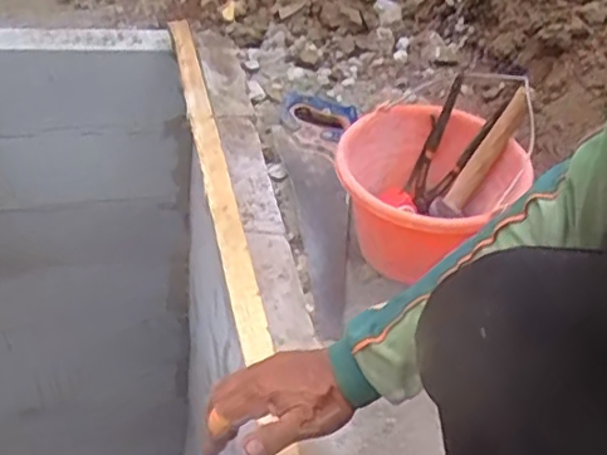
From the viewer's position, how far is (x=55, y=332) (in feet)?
5.878

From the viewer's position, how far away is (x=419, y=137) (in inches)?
41.75

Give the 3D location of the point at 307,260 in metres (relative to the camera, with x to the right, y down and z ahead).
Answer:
(0.005, 0.047, 1.034)

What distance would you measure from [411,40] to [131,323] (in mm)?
967

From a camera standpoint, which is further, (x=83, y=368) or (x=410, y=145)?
(x=83, y=368)

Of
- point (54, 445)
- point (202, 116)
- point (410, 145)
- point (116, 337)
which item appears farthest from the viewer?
point (54, 445)

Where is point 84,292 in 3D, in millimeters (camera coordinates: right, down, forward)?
(-519, 154, 1740)

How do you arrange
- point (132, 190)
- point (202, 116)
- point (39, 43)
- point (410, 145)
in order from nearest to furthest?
point (410, 145) < point (202, 116) < point (39, 43) < point (132, 190)

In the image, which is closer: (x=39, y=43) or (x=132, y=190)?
(x=39, y=43)

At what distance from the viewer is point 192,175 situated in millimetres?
1618

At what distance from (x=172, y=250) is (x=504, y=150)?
0.991m

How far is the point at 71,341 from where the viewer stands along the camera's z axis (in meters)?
1.824

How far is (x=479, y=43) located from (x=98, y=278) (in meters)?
0.999

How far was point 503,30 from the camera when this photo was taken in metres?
1.293

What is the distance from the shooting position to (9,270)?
1.647 m

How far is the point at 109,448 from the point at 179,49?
4.251ft

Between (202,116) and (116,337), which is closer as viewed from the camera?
(202,116)

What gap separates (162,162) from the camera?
160.4 cm

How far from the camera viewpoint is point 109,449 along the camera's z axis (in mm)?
2123

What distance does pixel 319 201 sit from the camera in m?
1.116

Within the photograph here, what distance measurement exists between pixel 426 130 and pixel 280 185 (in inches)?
9.37

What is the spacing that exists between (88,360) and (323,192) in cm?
103.0

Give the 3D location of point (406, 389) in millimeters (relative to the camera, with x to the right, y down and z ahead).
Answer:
(87, 136, 620)
